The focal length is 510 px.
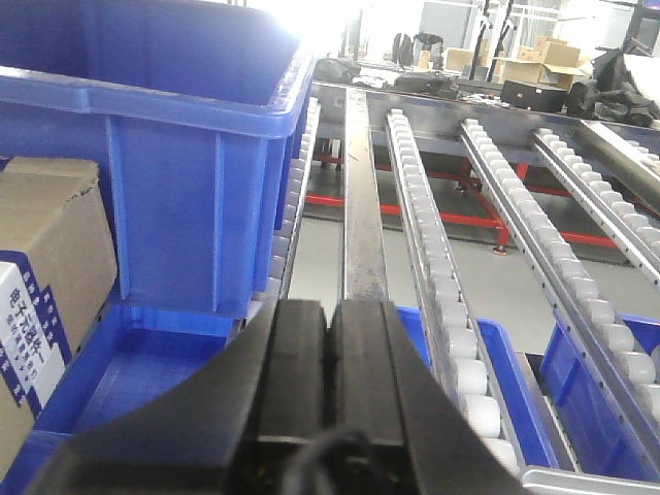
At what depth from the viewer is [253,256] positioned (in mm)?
375

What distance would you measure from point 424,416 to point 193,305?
0.327m

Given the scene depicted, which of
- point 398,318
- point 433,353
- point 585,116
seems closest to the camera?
point 398,318

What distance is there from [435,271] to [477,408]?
0.587 ft

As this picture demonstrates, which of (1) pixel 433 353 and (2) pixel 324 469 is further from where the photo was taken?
(1) pixel 433 353

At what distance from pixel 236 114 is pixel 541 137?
2.978 ft

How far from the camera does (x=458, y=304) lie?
477 millimetres

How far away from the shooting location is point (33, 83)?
0.279 m

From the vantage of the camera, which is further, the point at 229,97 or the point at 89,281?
the point at 229,97

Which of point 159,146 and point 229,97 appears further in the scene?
point 229,97

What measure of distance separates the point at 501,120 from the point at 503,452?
0.836 meters

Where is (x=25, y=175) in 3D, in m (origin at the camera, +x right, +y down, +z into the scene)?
(-0.172, -0.027, 0.307)

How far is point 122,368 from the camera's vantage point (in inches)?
37.37

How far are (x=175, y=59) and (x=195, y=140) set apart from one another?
16.96 inches

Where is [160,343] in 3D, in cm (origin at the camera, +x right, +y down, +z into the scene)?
(-29.9, 23.9, 99.4)

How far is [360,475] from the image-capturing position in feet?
0.225

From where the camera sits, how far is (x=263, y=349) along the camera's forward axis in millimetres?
93

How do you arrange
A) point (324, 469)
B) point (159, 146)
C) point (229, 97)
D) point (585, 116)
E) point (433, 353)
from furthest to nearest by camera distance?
point (585, 116), point (229, 97), point (433, 353), point (159, 146), point (324, 469)

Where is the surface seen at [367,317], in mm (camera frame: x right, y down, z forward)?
(11, 20, 104)

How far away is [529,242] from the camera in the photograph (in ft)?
2.100

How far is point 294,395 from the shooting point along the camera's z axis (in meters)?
0.083

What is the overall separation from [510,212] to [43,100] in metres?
0.609

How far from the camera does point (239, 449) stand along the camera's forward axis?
0.062m
